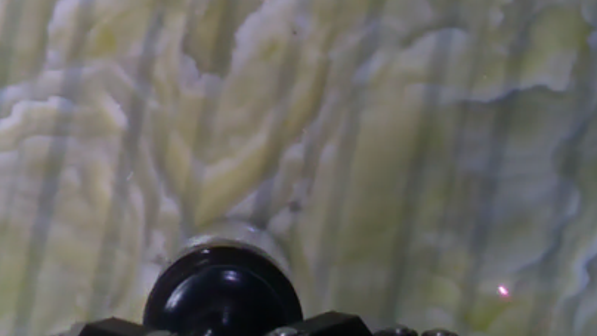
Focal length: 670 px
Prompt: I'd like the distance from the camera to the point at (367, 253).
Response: 37.9 centimeters

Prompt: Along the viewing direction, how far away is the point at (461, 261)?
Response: 38.1 centimeters

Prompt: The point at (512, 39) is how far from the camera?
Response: 37.7 centimeters

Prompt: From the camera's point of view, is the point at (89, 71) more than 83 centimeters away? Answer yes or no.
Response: No

